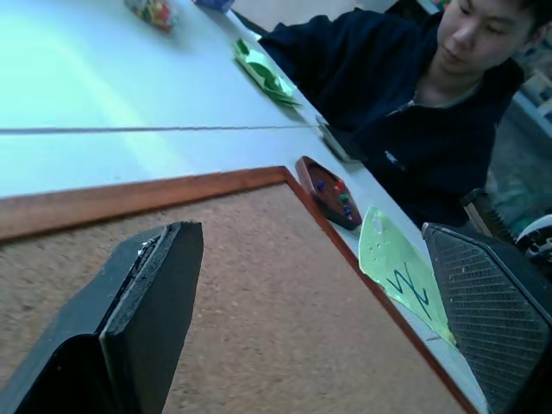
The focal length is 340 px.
What's the depth of the small dark reddish-brown tray at (331,191) in this frame?
Answer: 417 mm
What's the distance between the small dark reddish-brown tray at (331,191) and the surface at (407,348)?
Answer: 193 mm
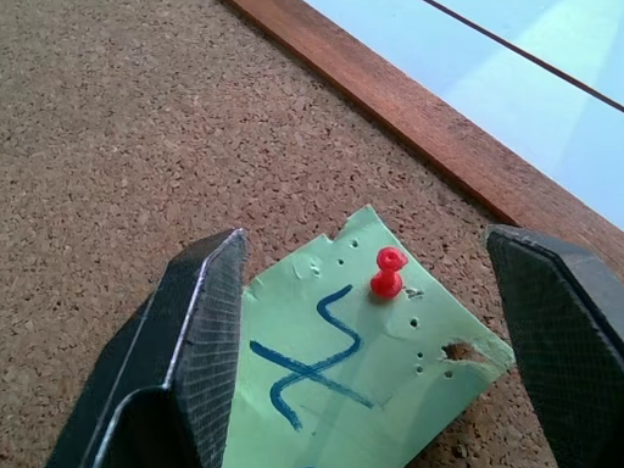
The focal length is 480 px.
What's the depth of the red pin at (385,272) in this frame?
Answer: 112 mm
What's the distance between the red pin at (385,272) and the note at (340,400)?
Answer: 30 mm
